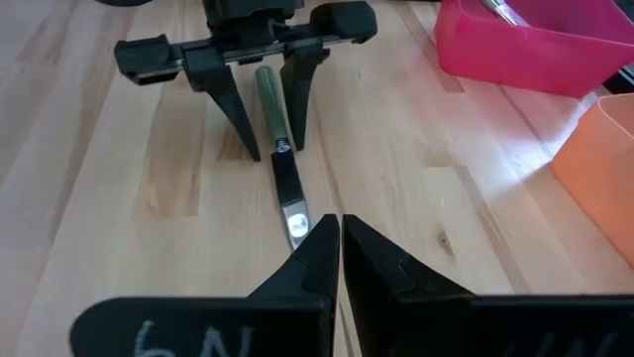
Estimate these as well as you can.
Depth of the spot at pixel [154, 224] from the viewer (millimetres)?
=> Approx. 216 millimetres.
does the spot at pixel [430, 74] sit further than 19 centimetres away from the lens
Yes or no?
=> Yes.
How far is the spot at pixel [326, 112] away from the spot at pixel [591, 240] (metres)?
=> Approx. 0.235 metres.
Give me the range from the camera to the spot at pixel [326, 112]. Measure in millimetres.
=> Approx. 301 millimetres.
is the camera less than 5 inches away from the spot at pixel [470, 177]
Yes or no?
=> No.
